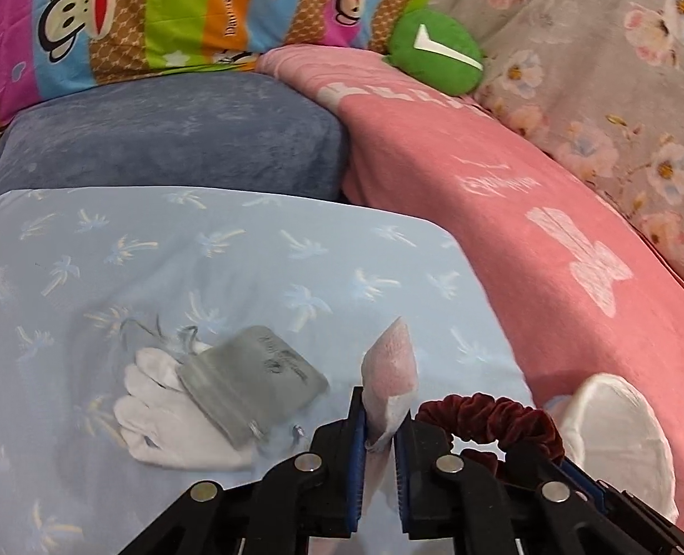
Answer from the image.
the point at 425,432 camera depth = 9 centimetres
closer one (the point at 361,217, the point at 644,243) = the point at 361,217
greater camera distance (the point at 345,429, the point at 455,406) = the point at 455,406
far object the point at 641,437 vs the point at 414,208 = the point at 414,208
the point at 361,217 to the point at 414,208 straight line = 18 centimetres
